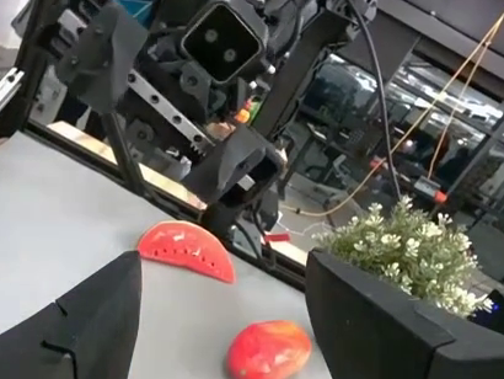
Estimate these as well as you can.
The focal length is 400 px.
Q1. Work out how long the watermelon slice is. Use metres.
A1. about 0.127 m

